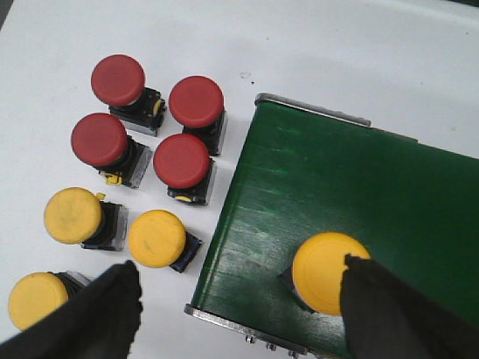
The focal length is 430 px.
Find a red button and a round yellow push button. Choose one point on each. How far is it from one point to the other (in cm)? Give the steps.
Red button: pixel (197, 98), depth ≈ 29.8 cm
Round yellow push button: pixel (39, 293), depth ≈ 27.6 cm
Gap across the image ≈ 16.3 cm
Depth gap = 29.8 - 27.6 = 2.2 cm
Straight-line distance = √(gap across the image² + depth gap²) = √(16.3² + 2.2²) = 16.4 cm
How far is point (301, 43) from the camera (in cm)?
38.6
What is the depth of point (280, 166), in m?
0.29
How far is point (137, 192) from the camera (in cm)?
36.4
